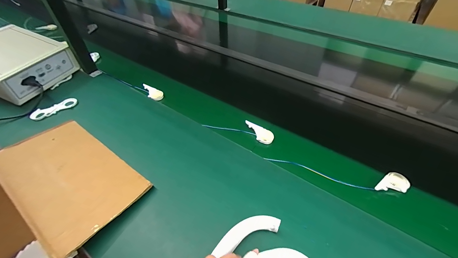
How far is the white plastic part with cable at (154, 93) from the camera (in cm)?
74.5
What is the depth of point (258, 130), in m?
0.603
